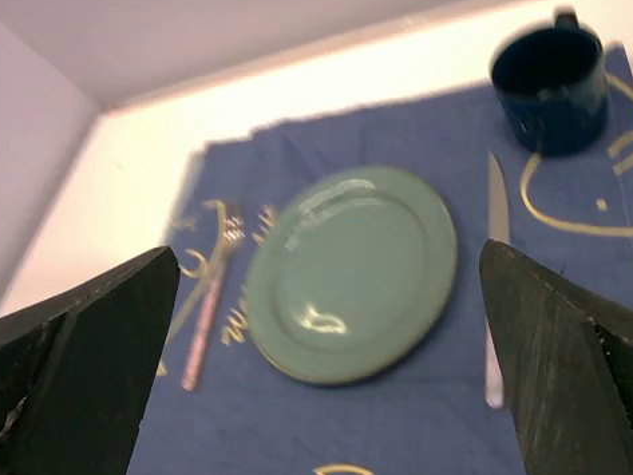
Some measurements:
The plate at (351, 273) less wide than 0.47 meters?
Yes.
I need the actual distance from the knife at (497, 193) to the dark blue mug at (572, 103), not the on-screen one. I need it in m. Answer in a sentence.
The Euclidean distance from the knife at (497, 193) to the dark blue mug at (572, 103) measures 0.100 meters.
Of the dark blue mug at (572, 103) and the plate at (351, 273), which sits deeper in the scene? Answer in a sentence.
Of the dark blue mug at (572, 103) and the plate at (351, 273), the more distant from the viewpoint is the plate.
